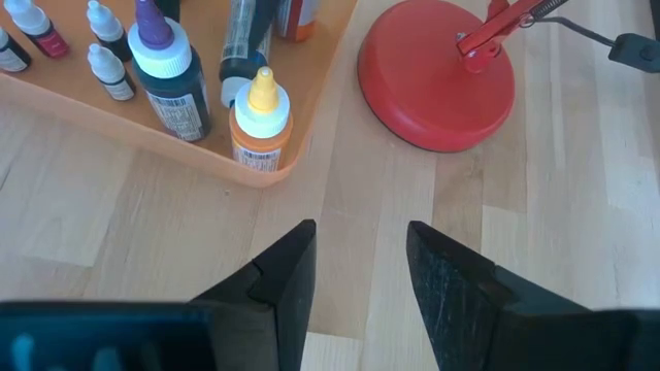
Does shifting the gripper rightward move it away from the purple cap @ [155, 30]?
Answer: Yep.
Based on this photo, does the end effector appear left of the bottle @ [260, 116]?
Answer: Nope.
Relative to the bottle @ [260, 116], where is the tray @ [58, 97] along the camera's left/right, up/down and forward/back axes? Answer in cm.
Answer: Left 11.8 cm, then up 1.5 cm, then forward 2.0 cm.
